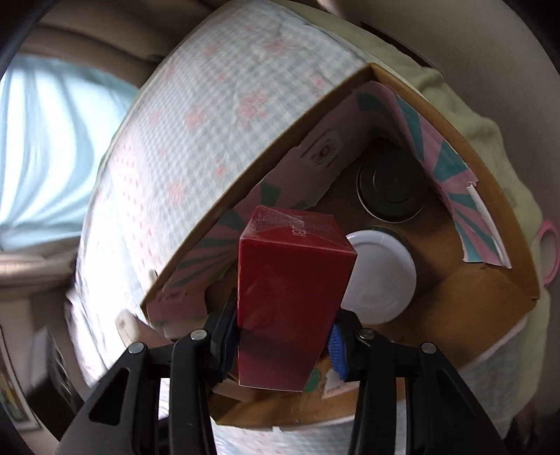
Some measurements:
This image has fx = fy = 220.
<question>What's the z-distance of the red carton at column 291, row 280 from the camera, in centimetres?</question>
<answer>approx. 8.2 cm</answer>
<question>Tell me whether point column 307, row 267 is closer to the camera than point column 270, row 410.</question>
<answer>yes</answer>
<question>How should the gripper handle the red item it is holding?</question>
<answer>Keep a steady, gentle grip on its sides so it doesn't slip or get crushed.</answer>
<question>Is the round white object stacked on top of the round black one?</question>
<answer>No, they're side by side.</answer>
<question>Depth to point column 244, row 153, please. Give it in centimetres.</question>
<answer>approx. 24.3 cm</answer>
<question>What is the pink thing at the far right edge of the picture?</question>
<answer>It is a pink loop that looks like the handle of a pair of scissors.</answer>
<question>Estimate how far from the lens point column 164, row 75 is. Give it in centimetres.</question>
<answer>approx. 32.8 cm</answer>
